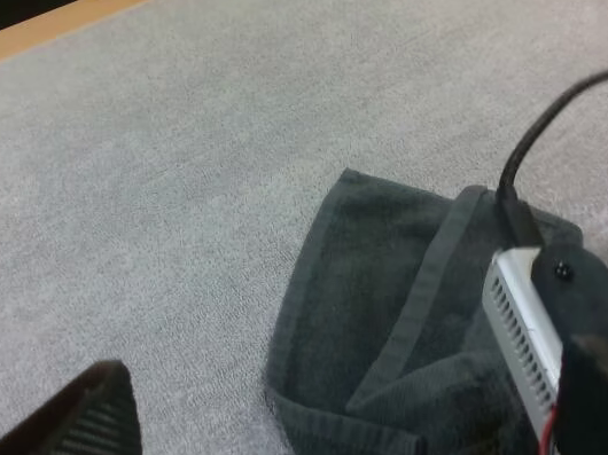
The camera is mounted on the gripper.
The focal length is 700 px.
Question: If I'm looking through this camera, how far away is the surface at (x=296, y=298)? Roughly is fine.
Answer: around 18 inches

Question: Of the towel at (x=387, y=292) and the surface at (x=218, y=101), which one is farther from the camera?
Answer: the surface at (x=218, y=101)

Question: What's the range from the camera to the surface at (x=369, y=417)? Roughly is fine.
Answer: around 15 inches

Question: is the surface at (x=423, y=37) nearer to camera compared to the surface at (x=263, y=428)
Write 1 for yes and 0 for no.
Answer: 0

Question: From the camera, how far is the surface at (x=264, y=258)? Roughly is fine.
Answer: around 18 inches

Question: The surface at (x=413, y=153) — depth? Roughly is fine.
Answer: around 21 inches

